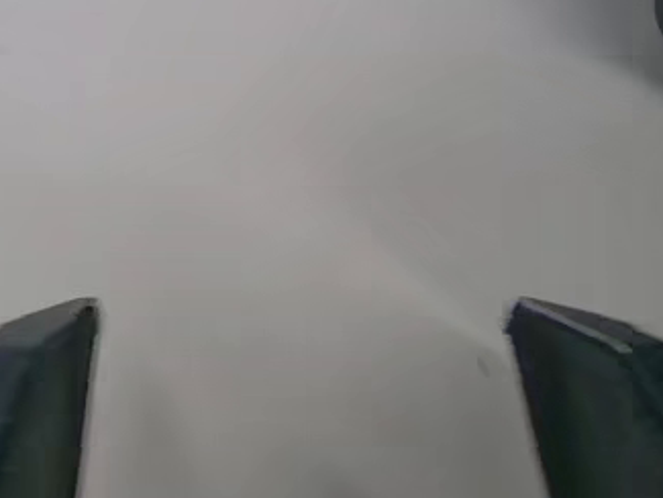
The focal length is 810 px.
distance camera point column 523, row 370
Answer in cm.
10.3 centimeters
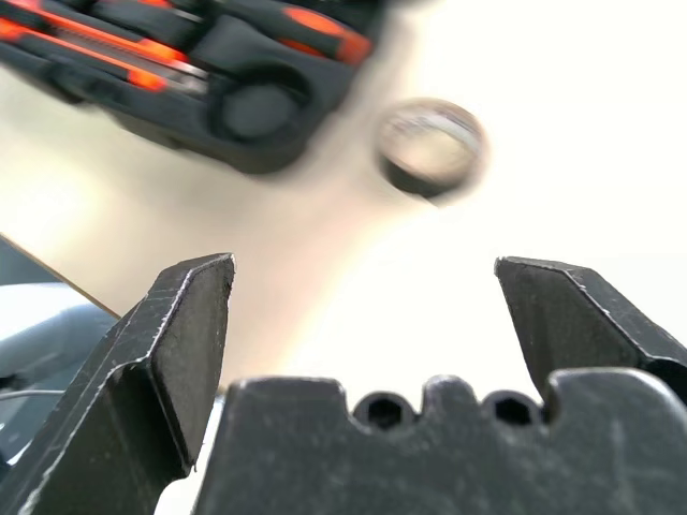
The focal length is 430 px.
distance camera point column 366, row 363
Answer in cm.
18.6 centimeters
